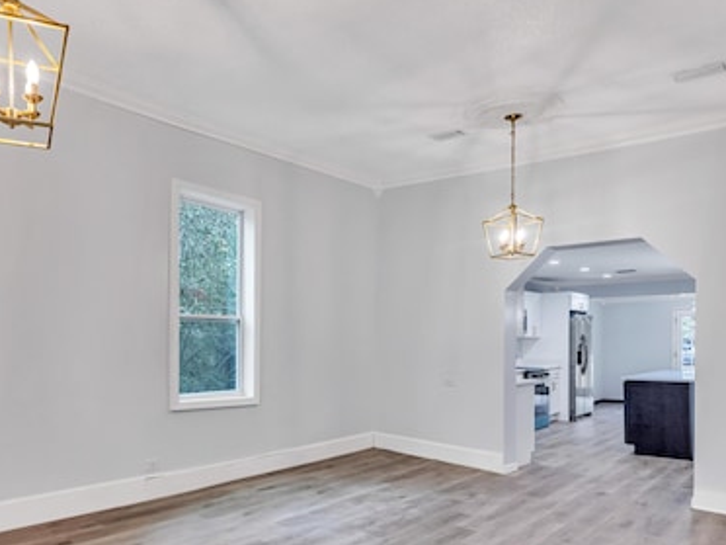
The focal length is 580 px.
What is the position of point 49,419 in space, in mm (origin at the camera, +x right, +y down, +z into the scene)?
(-2137, 994, 3620)

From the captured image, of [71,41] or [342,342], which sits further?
[342,342]

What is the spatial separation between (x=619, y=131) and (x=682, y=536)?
3177mm

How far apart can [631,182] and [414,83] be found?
7.69ft

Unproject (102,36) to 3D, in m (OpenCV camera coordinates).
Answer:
(-1.58, -1.42, 3.44)

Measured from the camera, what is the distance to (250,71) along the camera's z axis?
13.2 ft

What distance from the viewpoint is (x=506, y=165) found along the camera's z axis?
20.3 ft

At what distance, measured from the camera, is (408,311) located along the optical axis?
666 cm

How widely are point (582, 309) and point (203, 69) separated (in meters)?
9.27

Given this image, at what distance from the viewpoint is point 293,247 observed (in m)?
5.85

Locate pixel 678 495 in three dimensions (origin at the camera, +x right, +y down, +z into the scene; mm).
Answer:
(2669, 1951, 5442)

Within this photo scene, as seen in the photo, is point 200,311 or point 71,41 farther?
point 200,311

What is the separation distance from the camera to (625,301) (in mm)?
14400

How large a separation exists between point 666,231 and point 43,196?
4.88 meters

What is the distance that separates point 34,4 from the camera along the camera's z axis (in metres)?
3.04

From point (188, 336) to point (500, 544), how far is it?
284 centimetres

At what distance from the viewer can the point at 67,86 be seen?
388 cm

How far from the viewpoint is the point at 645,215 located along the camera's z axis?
5475 millimetres

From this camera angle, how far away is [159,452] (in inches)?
171

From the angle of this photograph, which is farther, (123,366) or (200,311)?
(200,311)

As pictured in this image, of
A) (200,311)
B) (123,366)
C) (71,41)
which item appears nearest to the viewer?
(71,41)

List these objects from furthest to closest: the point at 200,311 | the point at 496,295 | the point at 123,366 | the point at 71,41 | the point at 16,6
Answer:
1. the point at 496,295
2. the point at 200,311
3. the point at 123,366
4. the point at 71,41
5. the point at 16,6

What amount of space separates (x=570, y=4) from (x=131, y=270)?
3208 millimetres
